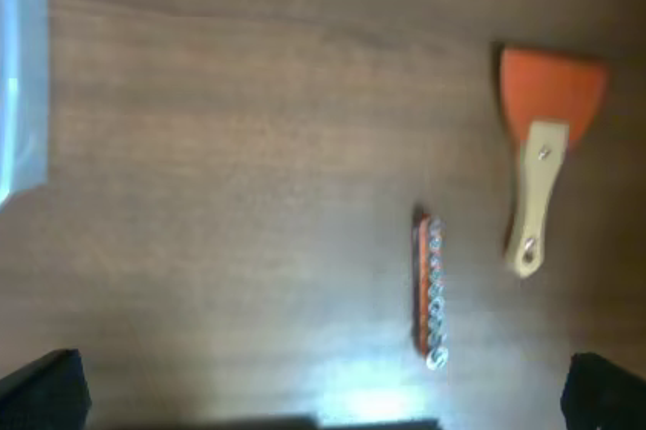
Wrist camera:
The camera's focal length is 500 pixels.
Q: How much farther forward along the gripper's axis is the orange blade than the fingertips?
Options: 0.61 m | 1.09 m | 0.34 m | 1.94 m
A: 0.34 m
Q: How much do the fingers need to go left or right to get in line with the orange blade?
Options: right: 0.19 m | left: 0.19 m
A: right: 0.19 m
